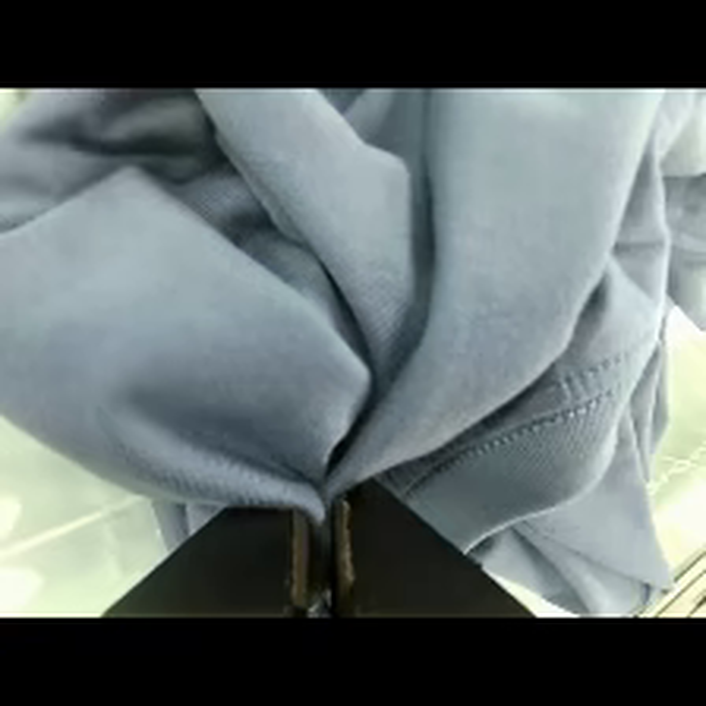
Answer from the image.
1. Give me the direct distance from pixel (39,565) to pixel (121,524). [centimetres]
2.3 centimeters.
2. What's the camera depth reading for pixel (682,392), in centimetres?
41.7 centimeters.
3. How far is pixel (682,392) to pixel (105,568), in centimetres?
33.3 centimeters.
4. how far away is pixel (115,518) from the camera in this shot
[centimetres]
20.8 centimeters.
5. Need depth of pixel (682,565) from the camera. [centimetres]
45.6 centimeters.
